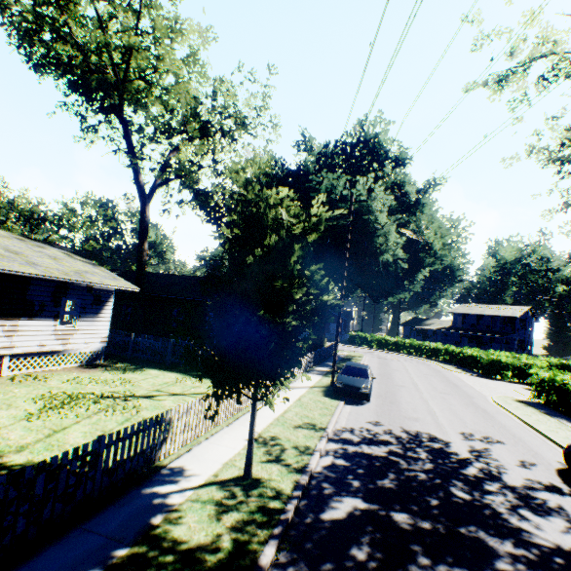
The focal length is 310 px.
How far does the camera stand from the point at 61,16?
1992 cm

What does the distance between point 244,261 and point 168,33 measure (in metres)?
17.1

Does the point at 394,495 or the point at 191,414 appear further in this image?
the point at 191,414

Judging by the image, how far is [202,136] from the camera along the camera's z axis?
29113mm

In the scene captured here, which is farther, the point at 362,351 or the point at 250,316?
the point at 362,351

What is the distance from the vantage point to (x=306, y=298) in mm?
6882

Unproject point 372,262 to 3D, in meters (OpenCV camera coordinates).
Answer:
(8.40, -2.18, 29.95)

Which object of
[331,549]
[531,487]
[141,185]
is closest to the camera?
[331,549]

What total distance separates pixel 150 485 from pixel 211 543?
219cm

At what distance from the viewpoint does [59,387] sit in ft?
42.0

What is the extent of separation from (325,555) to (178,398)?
9.49 m

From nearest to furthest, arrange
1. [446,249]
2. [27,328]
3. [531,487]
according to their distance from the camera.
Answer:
[531,487] → [27,328] → [446,249]

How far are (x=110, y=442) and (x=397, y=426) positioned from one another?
35.1 feet

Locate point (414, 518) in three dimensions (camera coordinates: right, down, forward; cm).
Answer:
(279, 504, 655)

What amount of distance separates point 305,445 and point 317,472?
4.38 ft

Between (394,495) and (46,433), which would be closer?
(394,495)

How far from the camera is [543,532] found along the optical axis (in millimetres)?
6562

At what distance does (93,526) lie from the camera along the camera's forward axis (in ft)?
17.1

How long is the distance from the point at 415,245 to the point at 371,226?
282 inches

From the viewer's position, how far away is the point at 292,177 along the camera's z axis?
38399mm

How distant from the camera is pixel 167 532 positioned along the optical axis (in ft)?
17.2

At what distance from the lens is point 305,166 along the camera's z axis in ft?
125

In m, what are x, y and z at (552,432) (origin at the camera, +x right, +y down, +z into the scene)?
(12.27, 6.72, 13.99)
